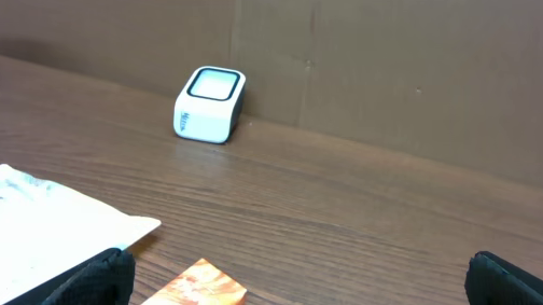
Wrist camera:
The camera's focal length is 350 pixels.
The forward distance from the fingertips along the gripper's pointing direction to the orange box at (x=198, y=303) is 0.112 metres.
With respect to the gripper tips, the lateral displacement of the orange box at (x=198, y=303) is 0.077 metres left.
